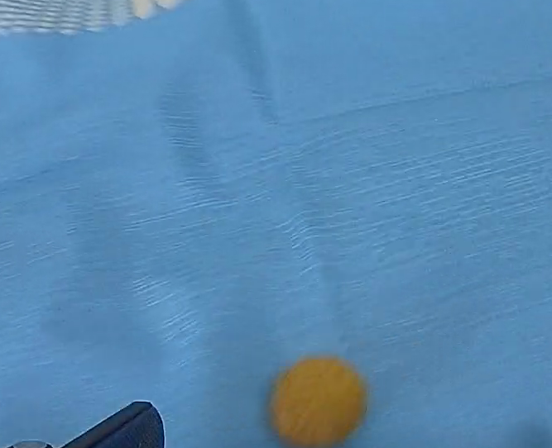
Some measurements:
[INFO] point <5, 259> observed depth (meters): 0.22
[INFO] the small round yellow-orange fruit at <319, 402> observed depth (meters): 0.16
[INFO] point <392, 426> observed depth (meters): 0.16
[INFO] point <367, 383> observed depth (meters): 0.17
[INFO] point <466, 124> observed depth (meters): 0.23
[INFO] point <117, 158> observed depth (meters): 0.24
